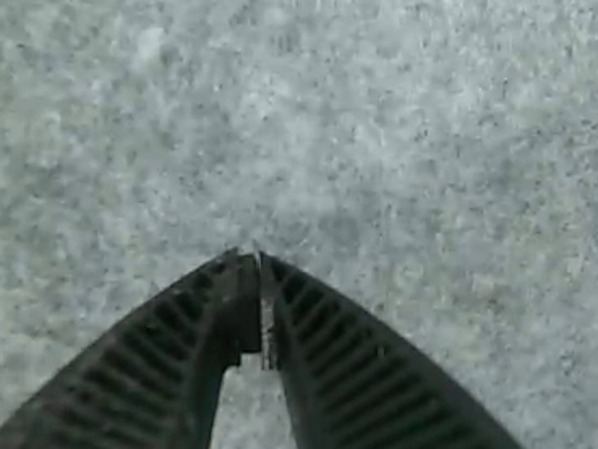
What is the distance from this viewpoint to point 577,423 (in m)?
0.153

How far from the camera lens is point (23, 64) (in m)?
0.131

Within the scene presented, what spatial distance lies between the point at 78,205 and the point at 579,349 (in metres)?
0.102

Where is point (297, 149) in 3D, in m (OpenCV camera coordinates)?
(0.000, -0.014, 0.138)

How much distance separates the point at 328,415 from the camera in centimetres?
9.5

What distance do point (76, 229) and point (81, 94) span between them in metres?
0.024

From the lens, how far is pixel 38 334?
5.38 inches

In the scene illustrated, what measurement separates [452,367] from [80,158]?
0.082m

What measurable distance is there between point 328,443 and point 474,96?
78mm

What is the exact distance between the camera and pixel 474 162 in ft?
0.470

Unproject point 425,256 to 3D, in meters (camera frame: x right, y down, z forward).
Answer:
(0.025, 0.006, 0.144)

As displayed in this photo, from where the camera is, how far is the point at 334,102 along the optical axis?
13.8cm

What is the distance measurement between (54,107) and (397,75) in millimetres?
64

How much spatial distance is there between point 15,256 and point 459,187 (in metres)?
0.084

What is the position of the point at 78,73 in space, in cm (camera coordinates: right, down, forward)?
(-4.0, -2.7, 13.2)

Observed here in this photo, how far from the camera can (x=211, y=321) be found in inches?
4.41

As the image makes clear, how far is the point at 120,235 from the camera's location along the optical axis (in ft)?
0.447

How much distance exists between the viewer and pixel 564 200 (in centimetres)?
14.7
